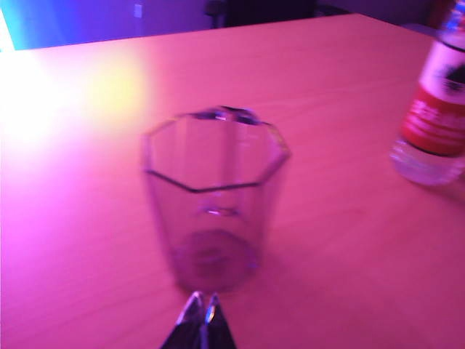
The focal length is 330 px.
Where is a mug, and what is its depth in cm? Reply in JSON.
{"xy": [214, 204], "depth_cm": 15.8}
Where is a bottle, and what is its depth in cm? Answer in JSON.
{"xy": [436, 117], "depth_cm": 28.6}
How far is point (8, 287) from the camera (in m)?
0.219
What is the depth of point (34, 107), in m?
0.416
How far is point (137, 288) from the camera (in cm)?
22.2
